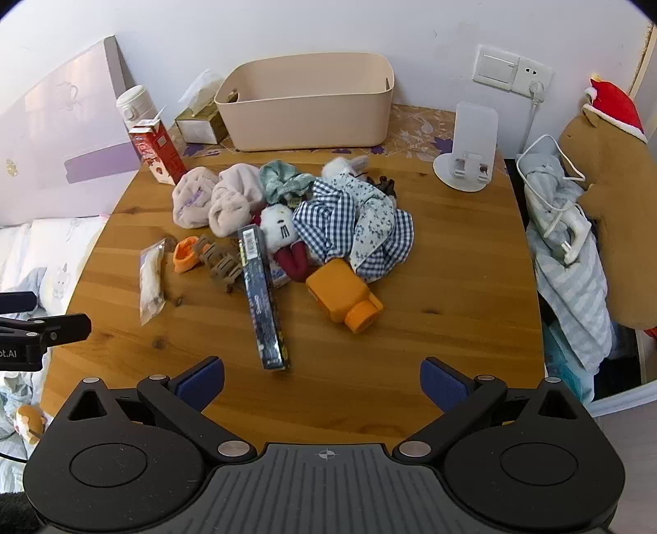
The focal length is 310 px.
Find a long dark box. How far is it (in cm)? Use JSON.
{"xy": [263, 299], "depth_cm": 30.9}
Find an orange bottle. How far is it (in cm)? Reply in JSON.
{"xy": [344, 296], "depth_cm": 30.7}
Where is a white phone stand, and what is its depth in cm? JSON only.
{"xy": [469, 152], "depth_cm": 35.9}
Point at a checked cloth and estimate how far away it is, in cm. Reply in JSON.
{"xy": [352, 222], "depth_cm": 31.7}
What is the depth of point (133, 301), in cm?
37.5
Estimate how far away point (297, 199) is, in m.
0.372
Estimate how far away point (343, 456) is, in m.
0.056
